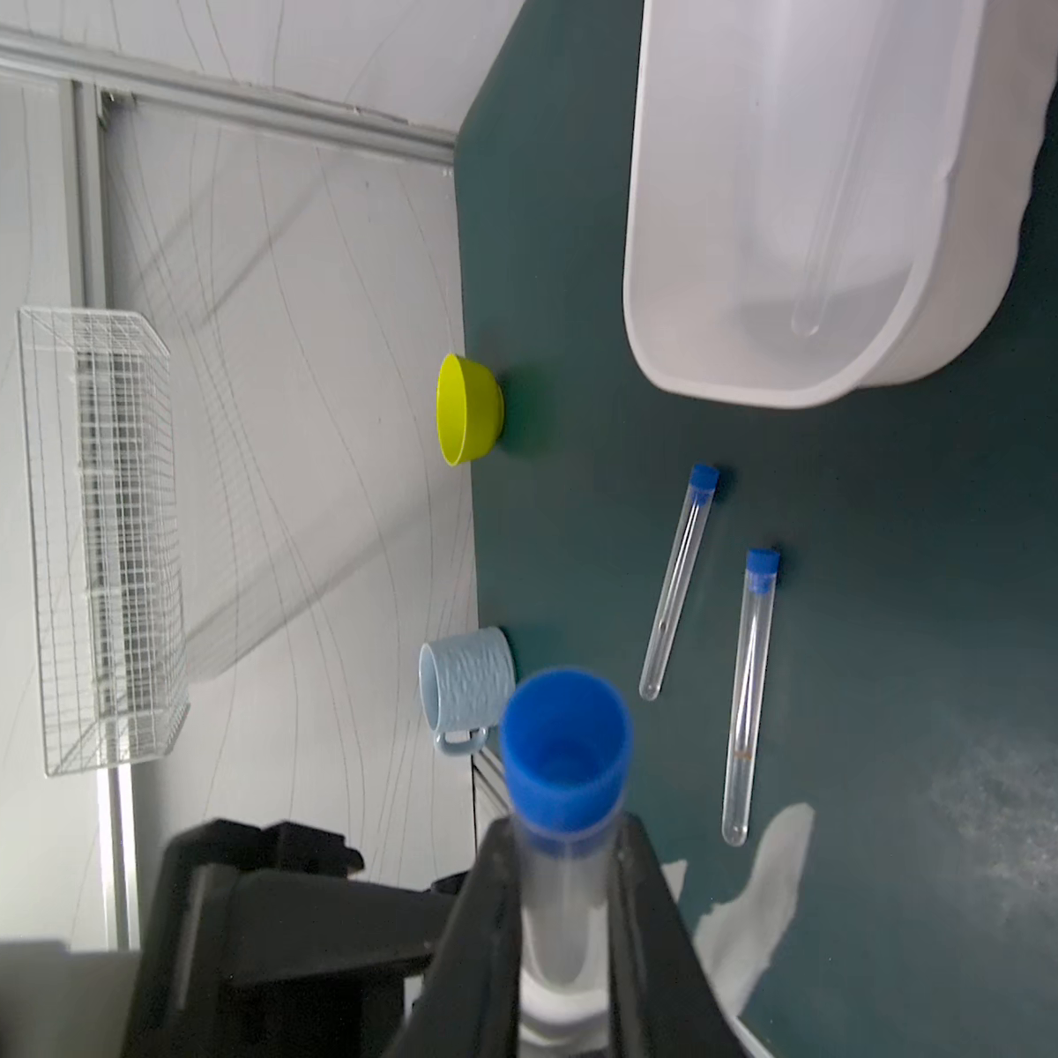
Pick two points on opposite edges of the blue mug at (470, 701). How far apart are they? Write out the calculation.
Actual size ≈ 13.0 cm
Edge pixels: (455, 636), (481, 747)
Size in pixels = sqrt((481 - 455)^2 + (747 - 636)^2) = 114 px
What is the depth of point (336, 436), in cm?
71.5
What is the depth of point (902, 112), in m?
0.24
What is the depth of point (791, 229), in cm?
28.5
